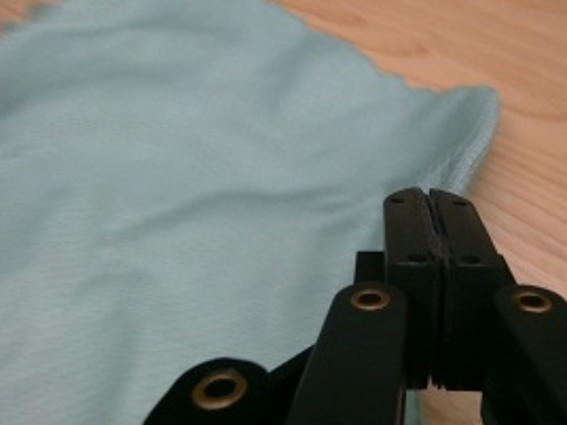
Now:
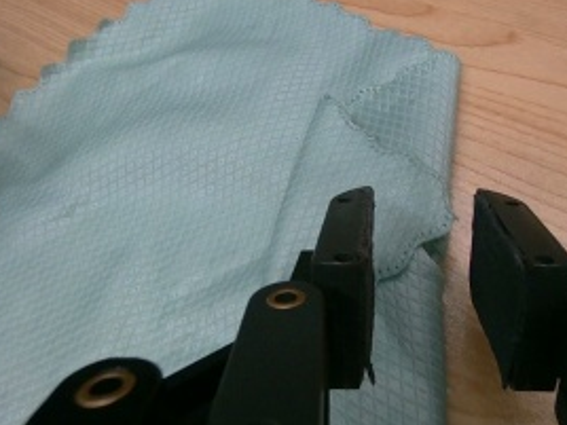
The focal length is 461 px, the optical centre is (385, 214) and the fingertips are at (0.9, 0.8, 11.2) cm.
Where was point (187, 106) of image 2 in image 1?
[136, 74]
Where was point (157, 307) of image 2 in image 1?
[91, 238]
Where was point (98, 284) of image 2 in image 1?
[37, 215]
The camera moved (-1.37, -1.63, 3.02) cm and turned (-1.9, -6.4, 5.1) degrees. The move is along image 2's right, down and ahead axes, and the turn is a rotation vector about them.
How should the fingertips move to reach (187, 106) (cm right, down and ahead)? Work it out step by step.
Same point in image 1: (136, 74)
Lens distortion: small
Corrected for the turn = (136, 74) rotated by (1.9, 6.4, -5.1) degrees = (186, 85)
Parallax in y = 85 − 106 = -21 px
Pixels from centre = 85 − 214 = -129 px
Depth = (focal length × move down − pixels from centre × move ahead) / parallax = (461 × (-1.63) − (-129) × 3.02) / (-21) = (-751.43 − (-389.58)) / (-21) = -361.85 / (-21) = 17.2 cm
Right of the camera = (x − centre x) × depth / focal length = (187 − 385) × 17.2 / 461 = -7.4 cm
Down from the camera = (y − centre y) × depth / focal length = (106 − 214) × 17.2 / 461 = -4.0 cm
From the fingertips = (right, down, depth) − fingertips = (-7.4, -4.0, 17.2) − (0.9, 0.8, 11.2) = (-8.3, -4.8, 6.0) cm
Between the fingers? no
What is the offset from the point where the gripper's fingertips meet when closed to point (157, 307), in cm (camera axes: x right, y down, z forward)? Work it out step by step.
Same point in image 1: (91, 238)
Lens distortion: small
Corrected for the turn = (91, 238) rotated by (1.9, 6.4, -5.1) degrees = (162, 244)
Parallax in y = 244 − 307 = -63 px
Pixels from centre = 244 − 214 = 30 px
Depth = (focal length × move down − pixels from centre × move ahead) / parallax = (461 × (-1.63) − 30 × 3.02) / (-63) = (-751.43 − 90.6) / (-63) = -842.03 / (-63) = 13.4 cm
Right of the camera = (x − centre x) × depth / focal length = (157 − 385) × 13.4 / 461 = -6.6 cm
Down from the camera = (y − centre y) × depth / focal length = (307 − 214) × 13.4 / 461 = 2.7 cm
From the fingertips = (right, down, depth) − fingertips = (-6.6, 2.7, 13.4) − (0.9, 0.8, 11.2) = (-7.5, 1.9, 2.2) cm
Between the fingers? no
